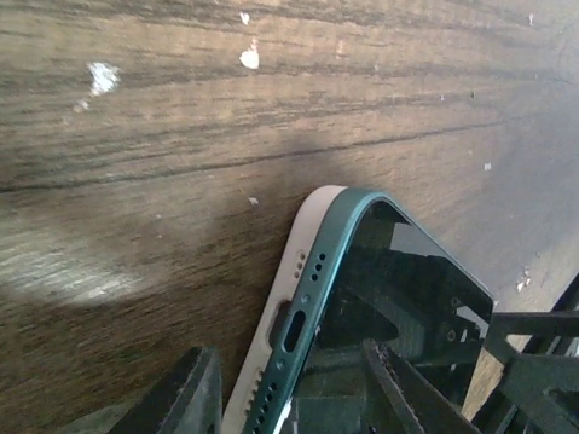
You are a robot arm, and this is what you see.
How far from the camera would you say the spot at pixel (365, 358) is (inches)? ~3.4 inches
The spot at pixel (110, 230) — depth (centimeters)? ~8.1 centimeters
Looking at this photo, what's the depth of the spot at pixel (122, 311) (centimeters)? ~8.6 centimeters
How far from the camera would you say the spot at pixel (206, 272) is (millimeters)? ~99 millimeters
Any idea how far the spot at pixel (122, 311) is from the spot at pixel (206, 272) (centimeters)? ~1.9 centimeters
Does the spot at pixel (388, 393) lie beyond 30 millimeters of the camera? yes
